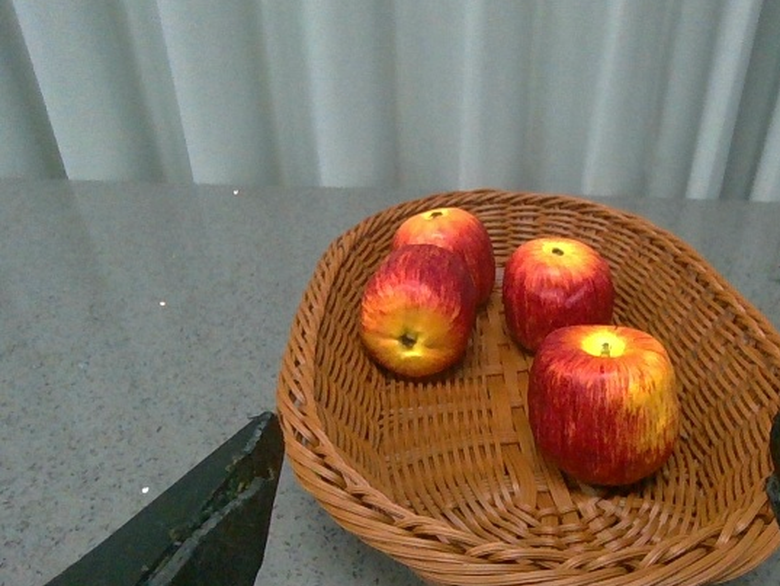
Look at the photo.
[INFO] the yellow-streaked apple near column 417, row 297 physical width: 6.3 cm
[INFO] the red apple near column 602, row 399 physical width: 6.5 cm
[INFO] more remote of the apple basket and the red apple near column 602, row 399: the apple basket
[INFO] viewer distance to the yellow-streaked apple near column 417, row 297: 30.5 cm
